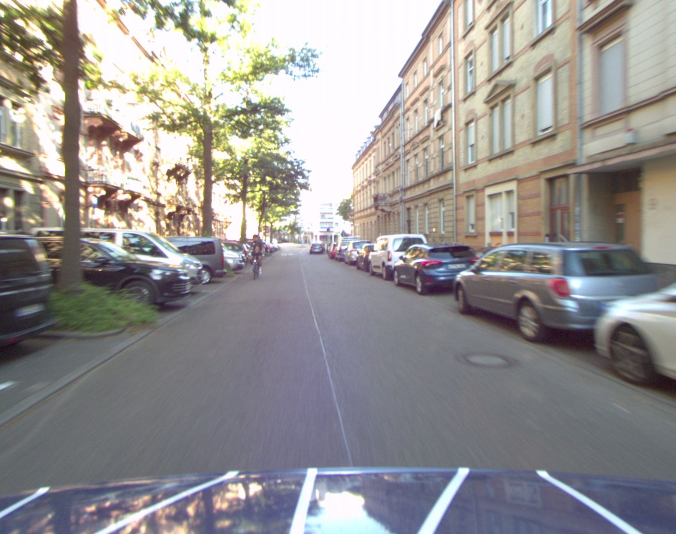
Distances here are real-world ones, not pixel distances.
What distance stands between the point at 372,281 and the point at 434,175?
11.9 metres

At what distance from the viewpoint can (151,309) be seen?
9465 millimetres

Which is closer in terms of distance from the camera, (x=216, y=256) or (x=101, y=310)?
(x=101, y=310)

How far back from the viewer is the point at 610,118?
12.5 m

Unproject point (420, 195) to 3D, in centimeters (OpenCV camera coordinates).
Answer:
(560, -503, 3131)

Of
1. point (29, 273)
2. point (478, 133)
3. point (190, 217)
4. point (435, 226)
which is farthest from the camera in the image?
point (190, 217)

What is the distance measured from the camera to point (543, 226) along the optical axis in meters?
16.2

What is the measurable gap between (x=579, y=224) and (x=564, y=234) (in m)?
1.40

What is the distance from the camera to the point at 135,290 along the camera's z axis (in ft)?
30.9

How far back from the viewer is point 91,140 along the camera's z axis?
23474 mm

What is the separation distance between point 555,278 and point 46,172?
2058 centimetres

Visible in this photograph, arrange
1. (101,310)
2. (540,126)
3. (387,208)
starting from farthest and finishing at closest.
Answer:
(387,208)
(540,126)
(101,310)

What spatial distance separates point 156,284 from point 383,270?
33.4 feet

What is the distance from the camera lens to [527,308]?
6780 millimetres

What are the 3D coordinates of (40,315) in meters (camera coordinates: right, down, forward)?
(-4.23, 0.68, 6.13)

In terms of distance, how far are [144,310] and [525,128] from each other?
15.1 m

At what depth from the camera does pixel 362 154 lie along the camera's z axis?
61.3 metres

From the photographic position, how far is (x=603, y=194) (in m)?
13.8

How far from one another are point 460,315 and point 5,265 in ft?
26.2

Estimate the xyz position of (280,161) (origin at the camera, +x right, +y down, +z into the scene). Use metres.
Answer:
(-4.26, -7.70, 31.87)

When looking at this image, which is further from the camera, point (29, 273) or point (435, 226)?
point (435, 226)

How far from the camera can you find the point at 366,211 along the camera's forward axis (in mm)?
56441

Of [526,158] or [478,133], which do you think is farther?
[478,133]
